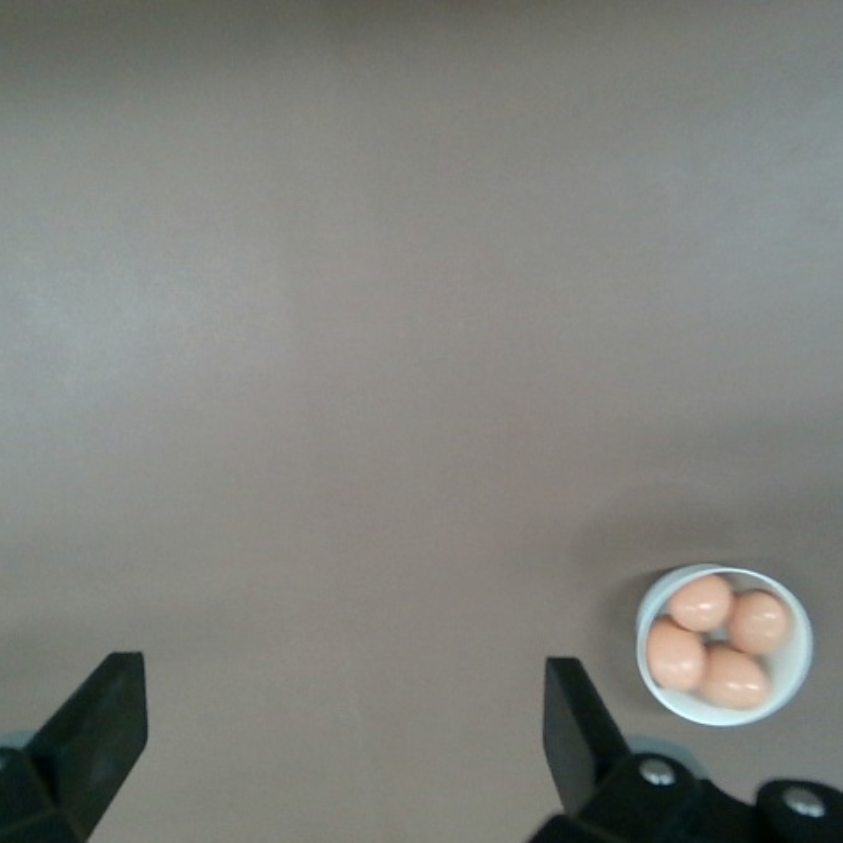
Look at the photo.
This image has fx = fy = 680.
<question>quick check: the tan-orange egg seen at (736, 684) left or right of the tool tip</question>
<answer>Right.</answer>
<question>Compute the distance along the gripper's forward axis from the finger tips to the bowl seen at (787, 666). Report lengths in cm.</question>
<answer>Roughly 30.0 cm.</answer>
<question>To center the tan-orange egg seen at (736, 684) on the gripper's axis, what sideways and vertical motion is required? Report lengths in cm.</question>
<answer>25.2 cm right, 15.7 cm down.</answer>
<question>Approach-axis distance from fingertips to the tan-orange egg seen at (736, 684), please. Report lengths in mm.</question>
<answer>Roughly 289 mm.</answer>
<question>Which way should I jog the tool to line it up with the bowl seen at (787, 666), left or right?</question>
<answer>Right.</answer>
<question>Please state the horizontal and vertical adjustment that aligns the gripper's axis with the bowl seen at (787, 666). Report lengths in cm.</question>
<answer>29.4 cm right, 15.0 cm down.</answer>
